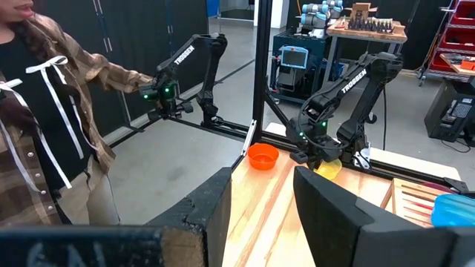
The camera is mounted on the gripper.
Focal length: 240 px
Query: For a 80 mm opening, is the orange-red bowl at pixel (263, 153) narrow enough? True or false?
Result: False
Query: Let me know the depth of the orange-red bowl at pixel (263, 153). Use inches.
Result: 35.8 in
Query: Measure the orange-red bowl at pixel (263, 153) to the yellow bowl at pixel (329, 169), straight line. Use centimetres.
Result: 24.1 cm
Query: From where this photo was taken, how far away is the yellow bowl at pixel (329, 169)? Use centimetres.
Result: 83.1 cm
